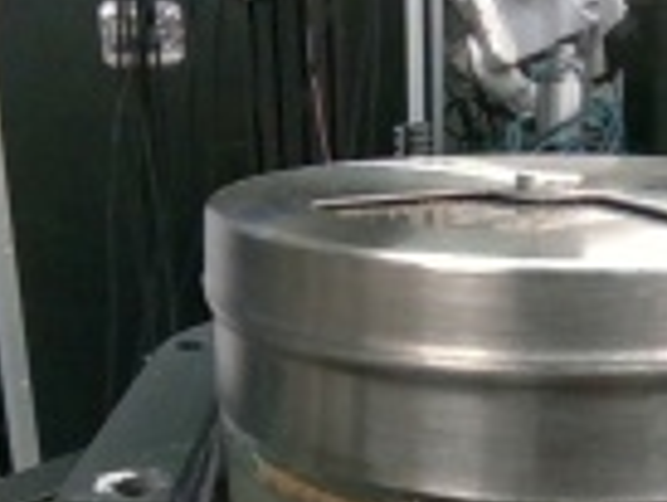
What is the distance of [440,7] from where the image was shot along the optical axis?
2.35m

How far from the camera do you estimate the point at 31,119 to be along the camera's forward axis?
1817 mm

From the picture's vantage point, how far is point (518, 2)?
2.50 m

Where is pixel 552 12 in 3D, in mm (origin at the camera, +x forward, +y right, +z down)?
(2518, 524, -562)

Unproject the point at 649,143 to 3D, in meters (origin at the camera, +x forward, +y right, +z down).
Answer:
(2.192, 0.667, -0.224)

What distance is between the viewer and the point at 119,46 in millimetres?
1901

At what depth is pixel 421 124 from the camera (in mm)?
2330

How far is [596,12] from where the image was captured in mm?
2525

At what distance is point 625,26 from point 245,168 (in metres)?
0.87

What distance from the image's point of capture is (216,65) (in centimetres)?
196.1

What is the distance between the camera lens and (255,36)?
1172 mm

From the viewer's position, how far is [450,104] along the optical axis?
2472 millimetres

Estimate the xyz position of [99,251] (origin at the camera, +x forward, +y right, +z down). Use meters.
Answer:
(1.920, -0.407, 0.003)
